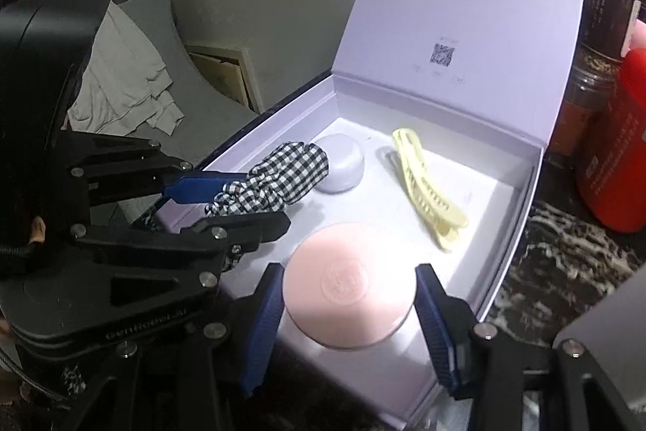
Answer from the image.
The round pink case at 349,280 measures 4.8 cm across.
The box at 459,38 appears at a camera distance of 23.8 cm.
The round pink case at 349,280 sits 10.8 cm from the camera.
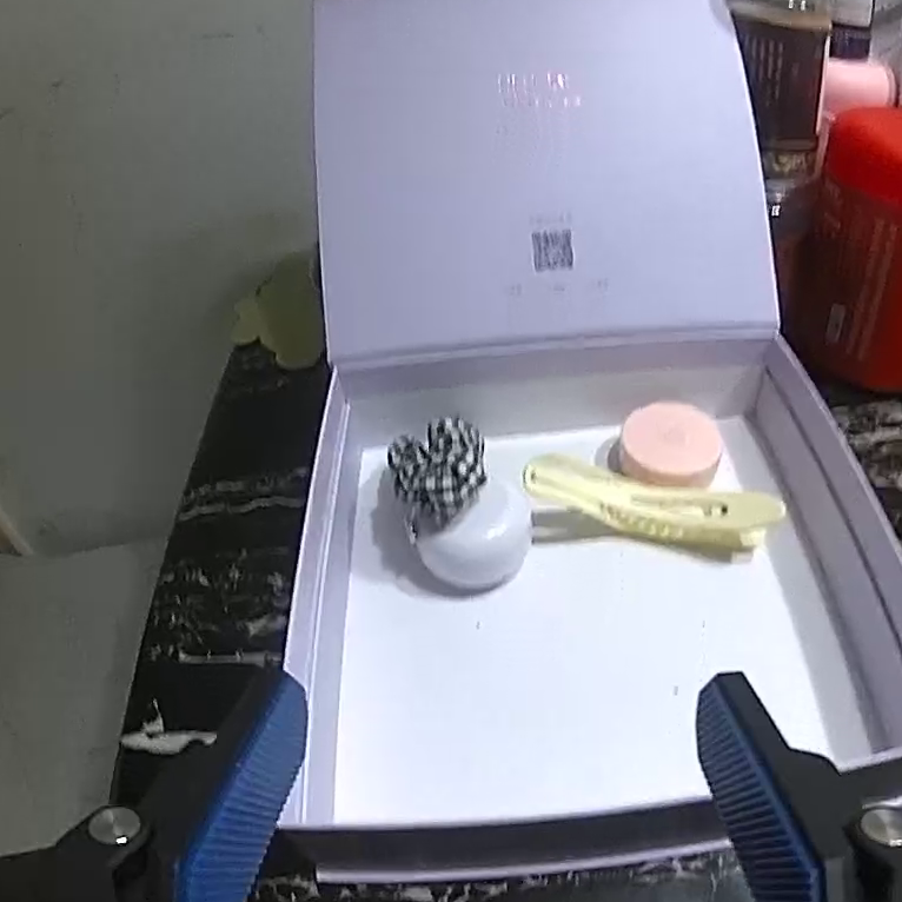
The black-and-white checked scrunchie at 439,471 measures 3.7 cm across.
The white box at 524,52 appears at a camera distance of 31.8 cm.
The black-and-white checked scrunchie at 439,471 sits 27.8 cm from the camera.
